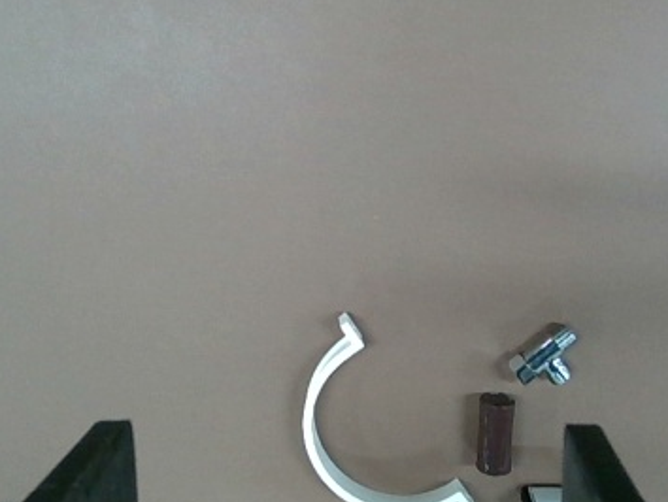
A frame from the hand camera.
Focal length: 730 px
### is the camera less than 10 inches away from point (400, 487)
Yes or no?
No.

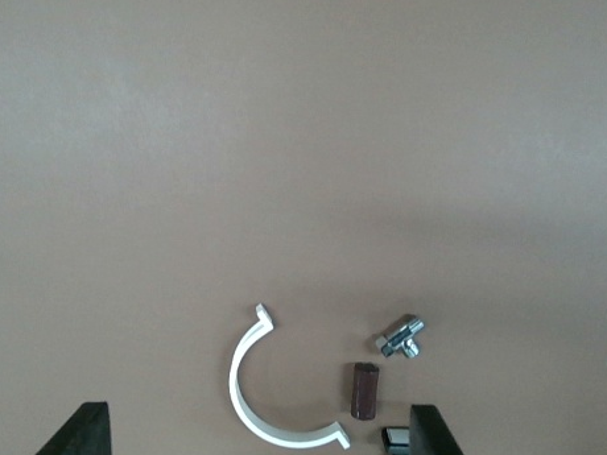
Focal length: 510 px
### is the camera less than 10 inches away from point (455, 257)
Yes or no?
No.

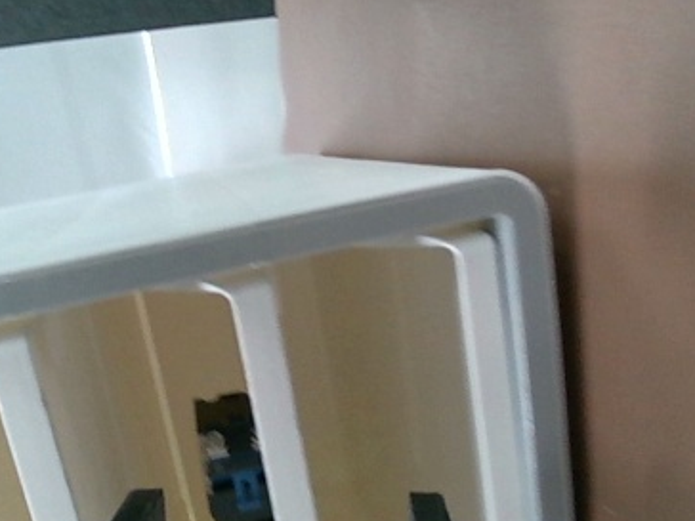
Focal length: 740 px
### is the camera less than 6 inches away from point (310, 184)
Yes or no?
No.

